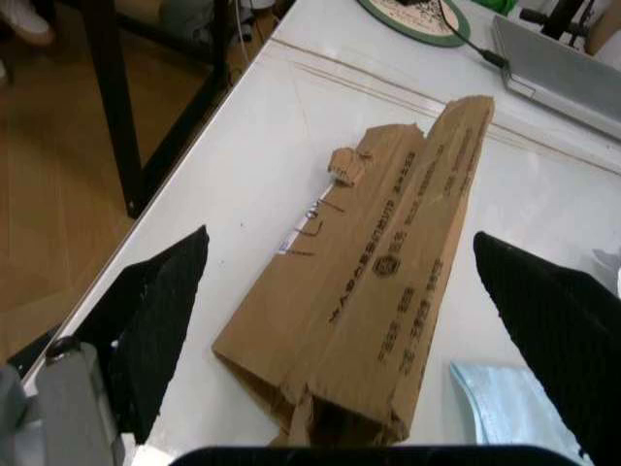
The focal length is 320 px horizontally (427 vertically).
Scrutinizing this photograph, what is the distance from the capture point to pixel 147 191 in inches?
43.69

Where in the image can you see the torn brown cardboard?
(378, 292)

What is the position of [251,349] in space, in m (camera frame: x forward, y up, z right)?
(0.171, -0.047, -0.031)

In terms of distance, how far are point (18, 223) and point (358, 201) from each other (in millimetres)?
1239

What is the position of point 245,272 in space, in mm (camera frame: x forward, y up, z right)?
(201, -19, -40)

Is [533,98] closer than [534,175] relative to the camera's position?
No

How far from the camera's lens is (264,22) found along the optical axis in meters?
2.002

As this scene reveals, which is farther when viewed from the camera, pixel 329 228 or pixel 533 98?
pixel 533 98

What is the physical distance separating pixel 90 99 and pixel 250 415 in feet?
5.155

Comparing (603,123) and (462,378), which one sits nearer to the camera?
(462,378)

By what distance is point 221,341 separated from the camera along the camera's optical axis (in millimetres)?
175

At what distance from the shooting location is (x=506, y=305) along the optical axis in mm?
103

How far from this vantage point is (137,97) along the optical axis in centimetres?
140.8

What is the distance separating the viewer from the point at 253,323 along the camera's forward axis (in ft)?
0.593

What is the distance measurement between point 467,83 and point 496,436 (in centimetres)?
34.3

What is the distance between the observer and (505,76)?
1.437ft

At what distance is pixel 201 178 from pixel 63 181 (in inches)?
46.87

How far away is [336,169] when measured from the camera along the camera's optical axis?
24.4 cm
